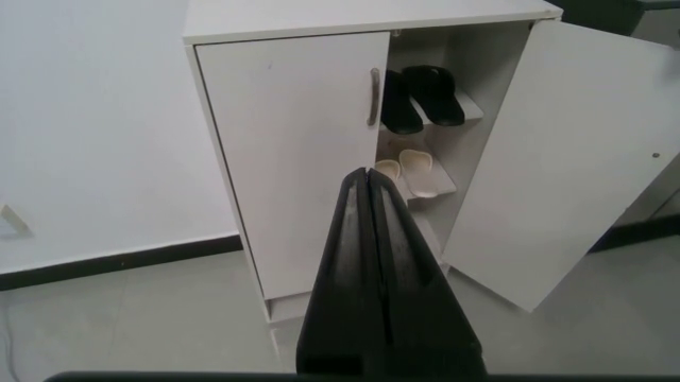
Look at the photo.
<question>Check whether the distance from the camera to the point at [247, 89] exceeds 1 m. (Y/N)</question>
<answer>N</answer>
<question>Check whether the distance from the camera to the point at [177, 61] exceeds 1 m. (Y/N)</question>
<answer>N</answer>
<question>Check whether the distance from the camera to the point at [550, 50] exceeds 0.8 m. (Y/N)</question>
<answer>N</answer>
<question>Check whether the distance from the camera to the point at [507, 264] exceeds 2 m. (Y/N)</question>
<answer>N</answer>
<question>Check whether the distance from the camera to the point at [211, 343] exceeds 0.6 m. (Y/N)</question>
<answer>Y</answer>
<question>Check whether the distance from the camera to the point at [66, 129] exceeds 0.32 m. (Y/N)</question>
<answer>Y</answer>
